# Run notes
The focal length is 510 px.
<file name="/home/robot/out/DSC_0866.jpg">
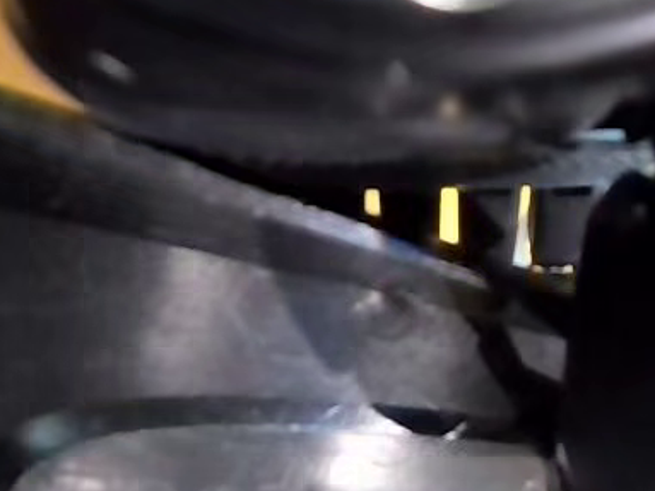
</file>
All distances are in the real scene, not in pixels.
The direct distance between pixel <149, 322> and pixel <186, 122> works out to 1.1 inches.
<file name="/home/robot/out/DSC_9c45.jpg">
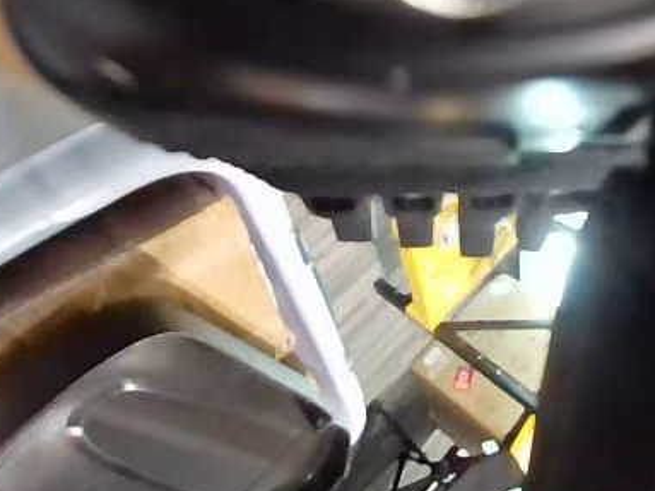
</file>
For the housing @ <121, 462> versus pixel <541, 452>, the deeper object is the housing @ <121, 462>.
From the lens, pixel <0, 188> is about 9.9 inches away.
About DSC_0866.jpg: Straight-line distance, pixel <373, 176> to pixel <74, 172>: 1.3 inches.
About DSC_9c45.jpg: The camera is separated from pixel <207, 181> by 12.0 inches.
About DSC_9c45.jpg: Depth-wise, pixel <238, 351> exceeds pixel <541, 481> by 9.9 inches.
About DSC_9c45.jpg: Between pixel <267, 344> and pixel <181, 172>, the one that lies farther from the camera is pixel <267, 344>.
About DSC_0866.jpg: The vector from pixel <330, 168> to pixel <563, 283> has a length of 1.5 inches.
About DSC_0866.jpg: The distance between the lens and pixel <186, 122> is 2.4 inches.
